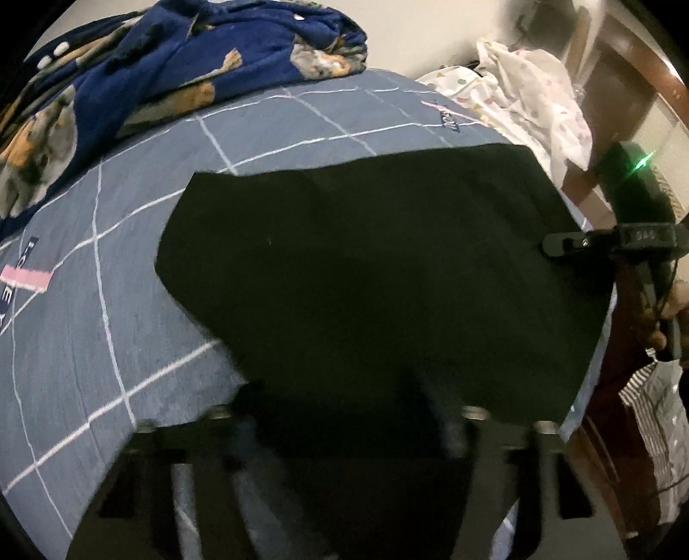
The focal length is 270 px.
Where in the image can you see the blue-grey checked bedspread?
(86, 327)

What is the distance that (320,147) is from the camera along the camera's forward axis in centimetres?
21.3

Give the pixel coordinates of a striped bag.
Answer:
(659, 409)

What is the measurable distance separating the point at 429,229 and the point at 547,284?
0.10 m

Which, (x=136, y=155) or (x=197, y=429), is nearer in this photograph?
(x=197, y=429)

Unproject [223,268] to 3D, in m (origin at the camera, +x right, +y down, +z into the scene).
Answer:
(-0.060, -0.011, 0.122)

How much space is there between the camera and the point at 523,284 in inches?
5.93

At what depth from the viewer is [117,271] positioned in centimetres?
12.4

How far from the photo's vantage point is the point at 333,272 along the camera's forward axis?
0.12 m

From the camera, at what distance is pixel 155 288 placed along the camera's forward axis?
12.6 centimetres

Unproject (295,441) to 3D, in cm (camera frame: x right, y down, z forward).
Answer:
(-2.0, 6.1, 9.4)

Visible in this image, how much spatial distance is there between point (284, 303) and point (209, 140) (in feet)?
0.65

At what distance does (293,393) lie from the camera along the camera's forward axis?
0.336 ft

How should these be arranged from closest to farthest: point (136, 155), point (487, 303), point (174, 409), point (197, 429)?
point (197, 429) → point (174, 409) → point (487, 303) → point (136, 155)

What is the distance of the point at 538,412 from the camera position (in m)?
0.10

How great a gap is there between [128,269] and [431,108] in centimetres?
44.5

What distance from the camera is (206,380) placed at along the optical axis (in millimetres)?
111

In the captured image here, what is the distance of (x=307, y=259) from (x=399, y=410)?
0.261 feet

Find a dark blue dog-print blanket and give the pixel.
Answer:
[151,64]

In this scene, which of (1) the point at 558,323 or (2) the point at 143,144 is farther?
(2) the point at 143,144
